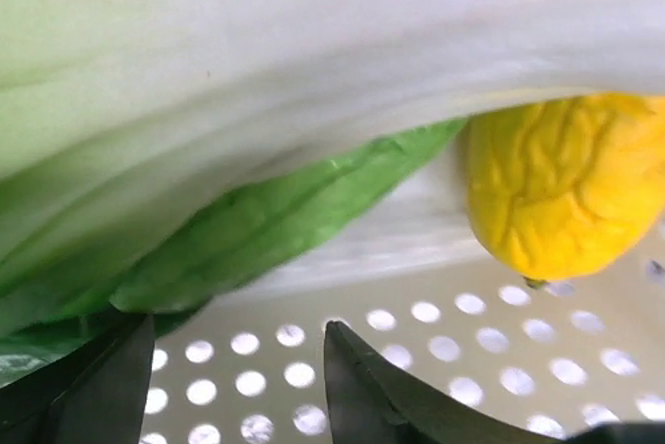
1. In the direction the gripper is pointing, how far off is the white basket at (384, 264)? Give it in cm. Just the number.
4.2
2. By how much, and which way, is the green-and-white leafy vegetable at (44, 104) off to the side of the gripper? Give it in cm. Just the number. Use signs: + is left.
2.7
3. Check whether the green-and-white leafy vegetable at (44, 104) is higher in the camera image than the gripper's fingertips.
yes
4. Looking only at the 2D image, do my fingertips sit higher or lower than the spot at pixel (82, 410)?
higher
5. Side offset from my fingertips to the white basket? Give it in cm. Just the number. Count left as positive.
-5.3
